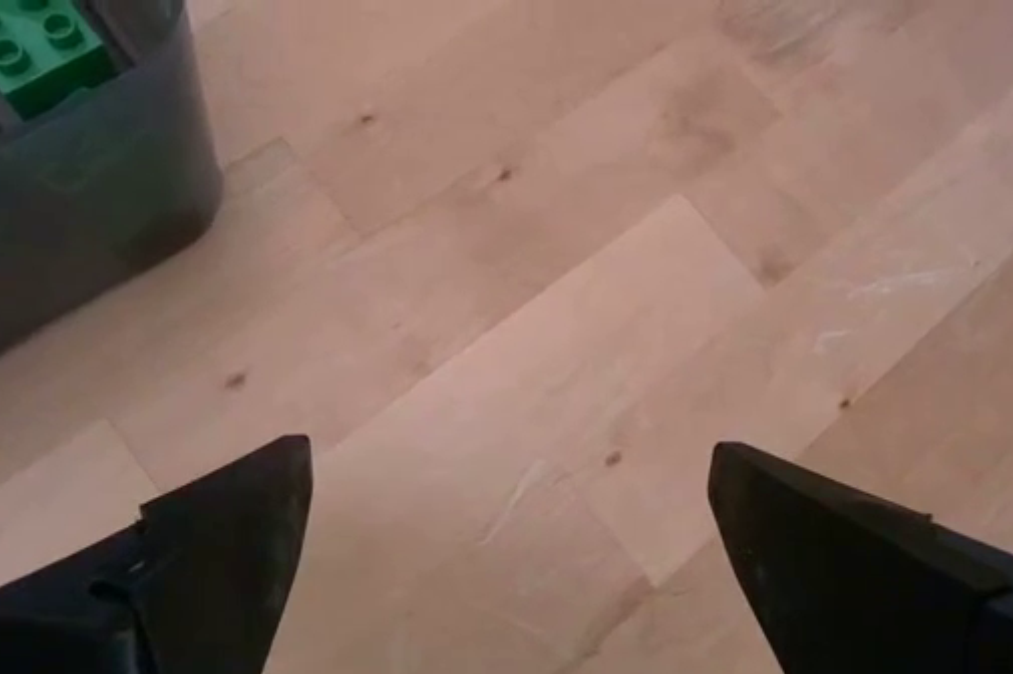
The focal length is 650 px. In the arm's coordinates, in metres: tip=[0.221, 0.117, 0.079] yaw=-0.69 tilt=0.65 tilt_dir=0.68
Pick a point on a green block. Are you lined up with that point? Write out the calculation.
Green block: pixel (37, 49)
Spot straight below the gripper: (445, 515)
Gap right in the image: about -0.123 m
Gap up in the image: about 0.128 m
Image right, in the arm's axes = (cos(yaw), sin(yaw)) = (cos(-0.69), sin(-0.69)) = (0.771, -0.637)
Image up, in the arm's axes = (-sin(yaw), cos(yaw)) = (0.637, 0.771)
Move = gap right * image right + gap up * image up = -0.123 * (0.771, -0.637) + 0.128 * (0.637, 0.771) = (-0.013, 0.177) m
Target = tip + move = (0.221, 0.117) + (-0.013, 0.177) = (0.208, 0.294) m
Distance to move = sqrt((-0.013)^2 + 0.177^2) = 0.177 m
Lined up (within 0.02 m)? 0.177 >= 0.02, so no
